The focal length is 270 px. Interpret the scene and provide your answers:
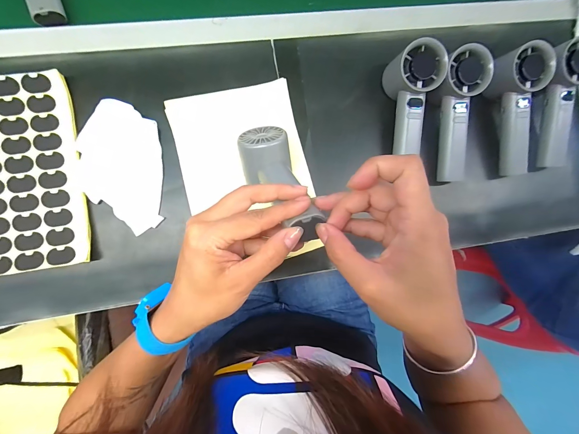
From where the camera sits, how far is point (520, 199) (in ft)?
1.259

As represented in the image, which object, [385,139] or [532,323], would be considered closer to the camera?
[385,139]

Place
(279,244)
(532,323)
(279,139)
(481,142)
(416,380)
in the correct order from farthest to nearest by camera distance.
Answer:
(532,323) → (481,142) → (416,380) → (279,139) → (279,244)

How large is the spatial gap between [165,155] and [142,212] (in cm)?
7.4

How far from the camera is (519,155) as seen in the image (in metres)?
0.358

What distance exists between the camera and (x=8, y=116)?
305 millimetres

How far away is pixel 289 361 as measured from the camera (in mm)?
254

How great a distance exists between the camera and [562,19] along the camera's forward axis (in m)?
0.393

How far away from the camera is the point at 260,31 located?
345 millimetres

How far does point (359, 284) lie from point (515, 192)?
35.7cm

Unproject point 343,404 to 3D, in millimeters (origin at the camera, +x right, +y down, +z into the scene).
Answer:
(43, 150, 217)

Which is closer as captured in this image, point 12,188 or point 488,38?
point 12,188

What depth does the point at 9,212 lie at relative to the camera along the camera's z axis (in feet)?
0.995

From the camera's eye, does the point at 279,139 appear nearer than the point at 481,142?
Yes

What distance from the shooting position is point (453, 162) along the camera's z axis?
35.1 centimetres

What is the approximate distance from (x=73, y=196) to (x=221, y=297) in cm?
24.9

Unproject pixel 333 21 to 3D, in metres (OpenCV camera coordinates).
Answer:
(0.057, -0.254, 0.351)

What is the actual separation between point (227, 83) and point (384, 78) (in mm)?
202

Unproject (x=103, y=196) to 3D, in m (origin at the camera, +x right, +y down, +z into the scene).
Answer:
(-0.218, -0.024, 0.318)

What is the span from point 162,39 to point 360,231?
0.329m

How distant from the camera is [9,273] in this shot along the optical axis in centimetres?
29.6

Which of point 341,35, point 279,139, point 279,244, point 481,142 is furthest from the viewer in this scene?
point 481,142

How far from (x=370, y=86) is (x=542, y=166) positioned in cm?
26.7
